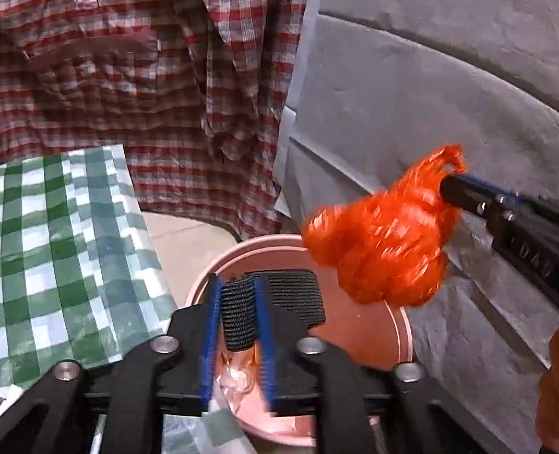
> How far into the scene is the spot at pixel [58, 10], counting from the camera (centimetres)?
40.7
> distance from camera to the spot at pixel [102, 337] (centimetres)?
22.3
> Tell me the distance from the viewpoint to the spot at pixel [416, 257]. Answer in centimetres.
16.9
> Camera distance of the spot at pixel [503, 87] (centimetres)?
21.4
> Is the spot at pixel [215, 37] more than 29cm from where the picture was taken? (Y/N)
Y
